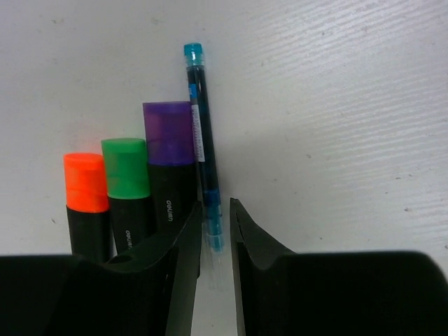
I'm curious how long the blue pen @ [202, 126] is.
0.116 meters
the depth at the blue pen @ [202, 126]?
0.144 meters
